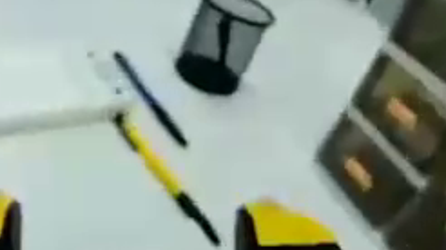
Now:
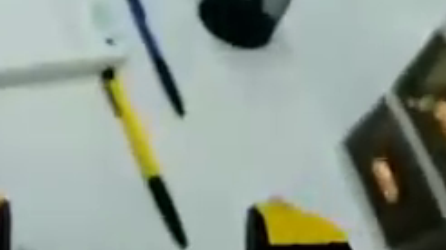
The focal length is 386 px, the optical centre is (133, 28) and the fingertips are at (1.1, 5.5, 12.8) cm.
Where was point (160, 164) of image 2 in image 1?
[181, 184]
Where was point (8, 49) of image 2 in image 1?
[33, 98]
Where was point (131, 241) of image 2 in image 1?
[177, 244]
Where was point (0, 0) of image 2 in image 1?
[15, 59]
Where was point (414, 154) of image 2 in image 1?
[378, 146]
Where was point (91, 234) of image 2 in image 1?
[143, 241]
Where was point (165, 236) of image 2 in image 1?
[203, 238]
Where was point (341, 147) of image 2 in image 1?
[315, 163]
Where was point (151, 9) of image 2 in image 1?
[138, 68]
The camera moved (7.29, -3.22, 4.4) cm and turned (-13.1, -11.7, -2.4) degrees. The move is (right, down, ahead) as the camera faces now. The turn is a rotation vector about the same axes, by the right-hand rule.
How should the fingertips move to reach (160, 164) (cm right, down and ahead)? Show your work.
Same point in image 1: (181, 184)
Lens distortion: large, but it has little effect on this depth
With the camera's turn undone = (181, 184) rotated by (13.1, 11.7, 2.4) degrees = (254, 96)
Disparity in x = 254 - 160 = 94 px
Pixels from centre = 254 - 133 = 121 px
Depth = (focal length * move right - pixels from centre * move ahead) / disparity = (386 * 7.29 - 121 * 4.4) / 94 = (2813.94 - 532.4) / 94 = 2281.54 / 94 = 24.3 cm
Right of the camera ≈ 1.8 cm
Down from the camera ≈ 9.0 cm
From the fingertips = (right, down, depth) - fingertips = (1.8, 9.0, 24.3) - (1.1, 5.5, 12.8) = (0.7, 3.5, 11.5) cm
Would the fingertips close on that exact spot? no
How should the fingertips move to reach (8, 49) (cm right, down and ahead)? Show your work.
Same point in image 1: (33, 98)
Lens distortion: small
With the camera's turn undone = (33, 98) rotated by (13.1, 11.7, 2.4) degrees = (114, 6)
Disparity in x = 114 - 8 = 106 px
Pixels from centre = 114 - 133 = -19 px
Depth = (focal length * move right - pixels from centre * move ahead) / disparity = (386 * 7.29 - (-19) * 4.4) / 106 = (2813.94 - (-83.6)) / 106 = 2897.54 / 106 = 27.3 cm
Right of the camera ≈ -9.2 cm
Down from the camera ≈ 1.6 cm
From the fingertips = (right, down, depth) - fingertips = (-9.2, 1.6, 27.3) - (1.1, 5.5, 12.8) = (-10.3, -3.9, 14.5) cm
Would the fingertips close on that exact spot? no
